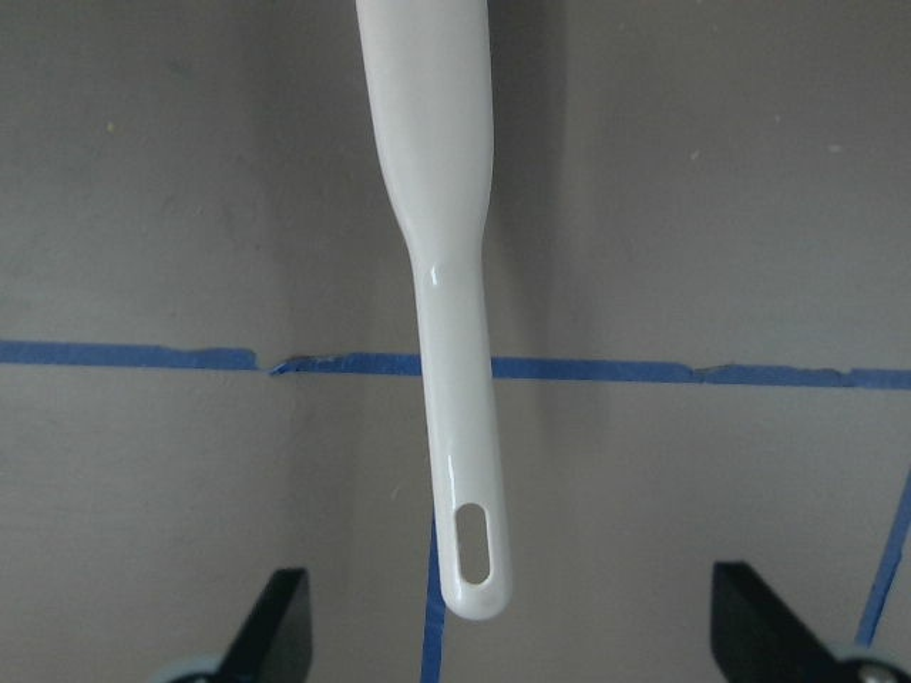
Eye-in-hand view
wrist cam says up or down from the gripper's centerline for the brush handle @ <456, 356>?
Up
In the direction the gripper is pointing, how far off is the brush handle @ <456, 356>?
0.067 m
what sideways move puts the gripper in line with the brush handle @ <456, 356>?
Left 0.013 m
